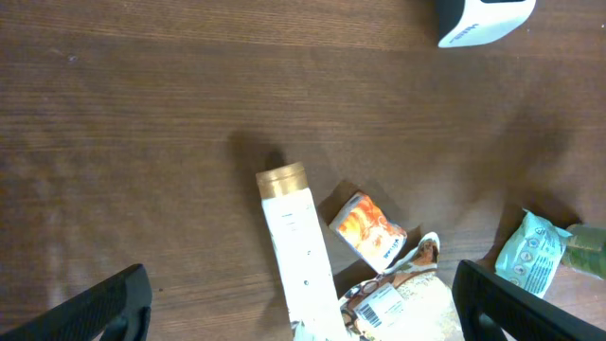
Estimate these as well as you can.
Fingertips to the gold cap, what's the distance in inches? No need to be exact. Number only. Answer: 7
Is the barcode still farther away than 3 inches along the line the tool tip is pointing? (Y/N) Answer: Y
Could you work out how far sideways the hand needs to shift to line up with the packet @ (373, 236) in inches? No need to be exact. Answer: 3 right
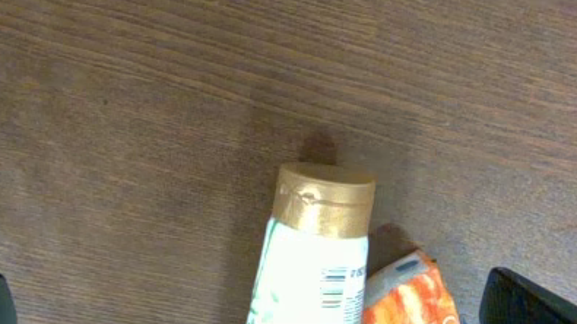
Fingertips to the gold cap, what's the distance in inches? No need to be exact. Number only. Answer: 5
